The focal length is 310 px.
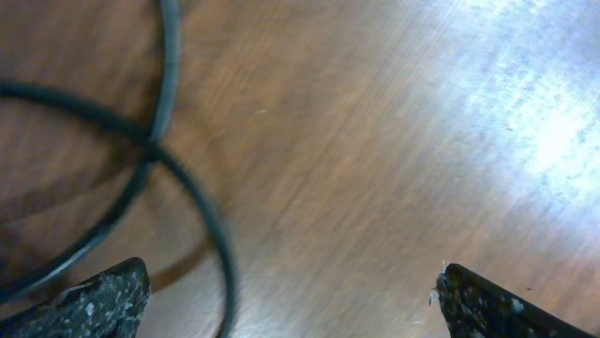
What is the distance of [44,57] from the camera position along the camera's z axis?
3.91 inches

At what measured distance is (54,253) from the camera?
11.6 centimetres

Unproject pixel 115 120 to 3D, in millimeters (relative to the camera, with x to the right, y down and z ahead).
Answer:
(-66, -17, 108)

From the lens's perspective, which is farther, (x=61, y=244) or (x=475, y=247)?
(x=475, y=247)

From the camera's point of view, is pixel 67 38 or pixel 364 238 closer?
pixel 67 38

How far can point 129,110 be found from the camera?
0.356 ft

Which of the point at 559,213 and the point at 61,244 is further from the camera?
the point at 559,213

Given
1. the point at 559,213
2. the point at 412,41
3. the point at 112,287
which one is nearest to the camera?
the point at 112,287

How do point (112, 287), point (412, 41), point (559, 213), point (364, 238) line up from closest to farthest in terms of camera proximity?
1. point (112, 287)
2. point (412, 41)
3. point (364, 238)
4. point (559, 213)

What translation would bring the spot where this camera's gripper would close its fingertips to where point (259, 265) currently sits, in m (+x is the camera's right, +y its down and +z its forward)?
(-0.018, 0.009, 0.040)

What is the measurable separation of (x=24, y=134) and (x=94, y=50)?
3.8 cm

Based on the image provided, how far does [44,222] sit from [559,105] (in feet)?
0.755

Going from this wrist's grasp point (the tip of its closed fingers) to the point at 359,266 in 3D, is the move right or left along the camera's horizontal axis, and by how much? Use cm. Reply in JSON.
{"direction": "right", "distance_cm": 2.9}

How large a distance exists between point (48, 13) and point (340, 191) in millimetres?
121

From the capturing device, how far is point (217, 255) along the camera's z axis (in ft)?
0.427

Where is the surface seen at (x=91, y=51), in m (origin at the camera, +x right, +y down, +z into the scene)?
(-0.071, -0.040, 0.101)

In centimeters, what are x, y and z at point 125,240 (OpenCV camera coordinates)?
(-7.0, 2.8, 12.0)

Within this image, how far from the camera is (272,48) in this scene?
0.113 meters

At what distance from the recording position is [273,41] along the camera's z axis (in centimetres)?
11.2

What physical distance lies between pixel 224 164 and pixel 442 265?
0.399 feet

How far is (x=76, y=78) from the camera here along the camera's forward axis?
0.103 metres

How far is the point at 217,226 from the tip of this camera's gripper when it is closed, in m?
0.047

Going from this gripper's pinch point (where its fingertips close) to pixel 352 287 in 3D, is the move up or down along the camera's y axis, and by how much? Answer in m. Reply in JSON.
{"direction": "down", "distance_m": 0.024}

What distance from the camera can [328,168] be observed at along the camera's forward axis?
0.427ft

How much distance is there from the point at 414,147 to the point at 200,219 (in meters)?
0.098

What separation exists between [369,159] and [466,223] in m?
0.066

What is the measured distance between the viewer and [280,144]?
0.404 ft
